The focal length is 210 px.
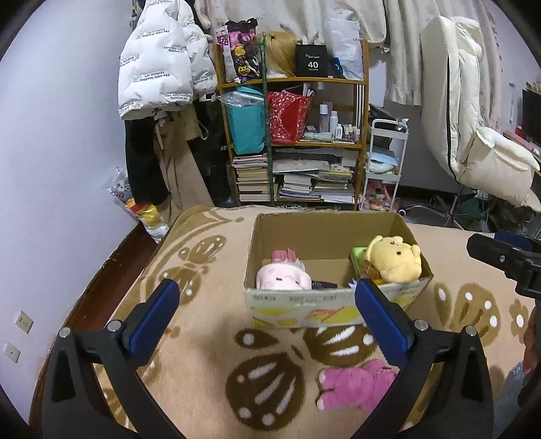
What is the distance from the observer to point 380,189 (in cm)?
113.4

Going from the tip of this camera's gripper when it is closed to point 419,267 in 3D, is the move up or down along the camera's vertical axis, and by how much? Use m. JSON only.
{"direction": "down", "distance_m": 0.021}

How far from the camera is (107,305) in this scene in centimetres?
80.2

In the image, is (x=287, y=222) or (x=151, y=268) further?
(x=151, y=268)

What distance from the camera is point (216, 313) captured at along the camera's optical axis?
0.310 m

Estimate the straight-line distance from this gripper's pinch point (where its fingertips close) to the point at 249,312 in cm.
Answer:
15.2

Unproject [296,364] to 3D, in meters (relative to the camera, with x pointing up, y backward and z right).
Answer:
(-0.203, -0.239, 0.040)

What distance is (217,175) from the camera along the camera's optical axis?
1159mm

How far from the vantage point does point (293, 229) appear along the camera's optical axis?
0.343 meters

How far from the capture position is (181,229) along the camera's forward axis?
532 mm

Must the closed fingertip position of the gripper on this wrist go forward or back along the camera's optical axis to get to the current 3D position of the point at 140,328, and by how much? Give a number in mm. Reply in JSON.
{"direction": "back", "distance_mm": 68}

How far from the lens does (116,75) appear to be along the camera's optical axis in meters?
0.717

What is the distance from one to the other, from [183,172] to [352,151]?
0.888m

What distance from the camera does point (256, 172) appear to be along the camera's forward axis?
41.39 inches

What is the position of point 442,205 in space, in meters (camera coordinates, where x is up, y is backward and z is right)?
(0.095, -0.989, 1.120)

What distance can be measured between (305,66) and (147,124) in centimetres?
75.5

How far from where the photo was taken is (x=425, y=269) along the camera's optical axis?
21.5 cm

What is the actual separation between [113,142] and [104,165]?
0.441 feet

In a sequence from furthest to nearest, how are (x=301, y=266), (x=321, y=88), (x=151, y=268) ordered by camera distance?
(x=321, y=88) > (x=151, y=268) > (x=301, y=266)

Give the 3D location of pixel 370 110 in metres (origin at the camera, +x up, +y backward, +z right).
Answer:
(0.516, -0.800, 0.487)

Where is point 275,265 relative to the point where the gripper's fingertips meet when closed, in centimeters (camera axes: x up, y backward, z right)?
(-2.6, -14.5, 1.1)

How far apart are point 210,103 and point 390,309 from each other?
3.995 feet

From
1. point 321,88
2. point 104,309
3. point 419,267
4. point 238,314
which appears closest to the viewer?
point 419,267

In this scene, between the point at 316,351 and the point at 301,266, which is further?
the point at 301,266

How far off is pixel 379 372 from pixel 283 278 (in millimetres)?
188

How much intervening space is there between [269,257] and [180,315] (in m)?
0.197

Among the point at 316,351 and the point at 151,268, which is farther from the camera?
the point at 151,268
